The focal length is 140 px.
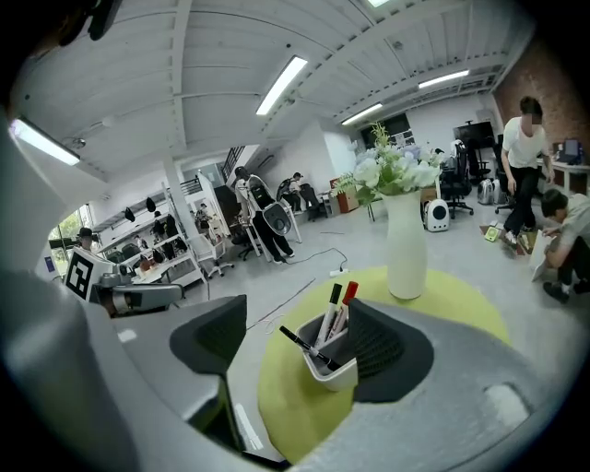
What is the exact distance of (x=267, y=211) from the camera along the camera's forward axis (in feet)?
5.86

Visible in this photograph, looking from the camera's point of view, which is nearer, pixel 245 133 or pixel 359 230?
pixel 359 230

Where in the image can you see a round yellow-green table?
(461, 313)

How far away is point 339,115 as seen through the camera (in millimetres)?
3272

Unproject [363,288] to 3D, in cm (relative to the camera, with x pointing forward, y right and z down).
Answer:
(34.1, 18.2, 15.0)

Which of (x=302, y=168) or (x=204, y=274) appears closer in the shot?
(x=204, y=274)

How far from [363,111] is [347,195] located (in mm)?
2207

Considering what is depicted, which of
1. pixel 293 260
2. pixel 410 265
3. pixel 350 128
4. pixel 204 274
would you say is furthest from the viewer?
pixel 350 128

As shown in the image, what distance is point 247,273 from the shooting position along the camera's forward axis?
2.16m

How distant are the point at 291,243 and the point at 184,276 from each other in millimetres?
2193

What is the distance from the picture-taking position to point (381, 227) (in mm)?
2128

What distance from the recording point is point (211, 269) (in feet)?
8.79

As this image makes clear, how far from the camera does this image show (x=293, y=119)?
9.775ft

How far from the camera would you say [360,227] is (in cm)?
243.9

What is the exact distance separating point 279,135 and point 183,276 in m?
4.31

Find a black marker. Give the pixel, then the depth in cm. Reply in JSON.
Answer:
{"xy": [329, 310], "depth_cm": 23.4}

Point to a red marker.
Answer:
(347, 301)

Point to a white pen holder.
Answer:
[338, 379]

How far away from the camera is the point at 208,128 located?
2173mm

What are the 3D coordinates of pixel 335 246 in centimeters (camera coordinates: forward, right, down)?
(207.5, 59.4, 21.3)

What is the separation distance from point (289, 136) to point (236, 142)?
5.541 ft

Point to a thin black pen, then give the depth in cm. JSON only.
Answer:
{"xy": [300, 343], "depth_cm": 17.0}
